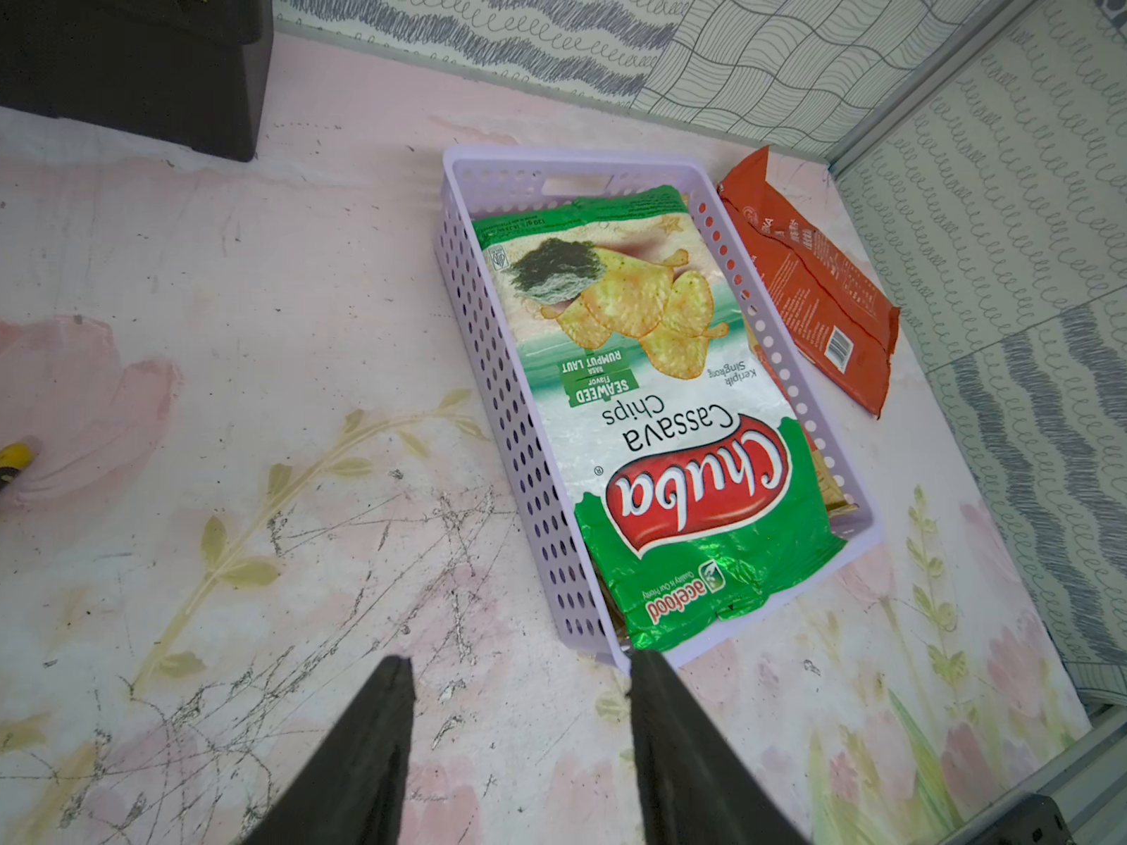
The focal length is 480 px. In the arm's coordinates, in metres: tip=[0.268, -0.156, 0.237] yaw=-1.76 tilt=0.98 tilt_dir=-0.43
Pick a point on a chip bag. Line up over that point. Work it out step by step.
Chip bag: at (678, 441)
Where the gripper would land: (396, 671)
Gap right in the picture ≈ 0.154 m
Gap up in the picture ≈ 0.123 m
Picture right, in the arm's axes = (cos(yaw), sin(yaw)) = (cos(-1.76), sin(-1.76)) = (-0.188, -0.982)
Picture up, in the arm's axes = (-sin(yaw), cos(yaw)) = (0.982, -0.188)
Move = gap right × picture right + gap up × picture up = 0.154 × (-0.188, -0.982) + 0.123 × (0.982, -0.188) = (0.092, -0.174) m
New position = tip + move = (0.268, -0.156) + (0.092, -0.174) = (0.360, -0.330) m
Length of the move = √(0.092² + (-0.174)²) = 0.197 m
Lined up before moving (within 0.02 m)? 0.197 ≥ 0.02, so no
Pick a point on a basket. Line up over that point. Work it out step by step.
Basket: at (499, 180)
Where the gripper would land: (396, 671)
Gap right in the picture ≈ 0.033 m
Gap up in the picture ≈ 0.318 m
Picture right, in the arm's axes = (cos(yaw), sin(yaw)) = (cos(-1.76), sin(-1.76)) = (-0.188, -0.982)
Picture up, in the arm's axes = (-sin(yaw), cos(yaw)) = (0.982, -0.188)
Move = gap right × picture right + gap up × picture up = 0.033 × (-0.188, -0.982) + 0.318 × (0.982, -0.188) = (0.306, -0.092) m
New position = tip + move = (0.268, -0.156) + (0.306, -0.092) = (0.574, -0.248) m
Length of the move = √(0.306² + (-0.092)²) = 0.320 m
Lined up before moving (within 0.02 m)? 0.320 ≥ 0.02, so no
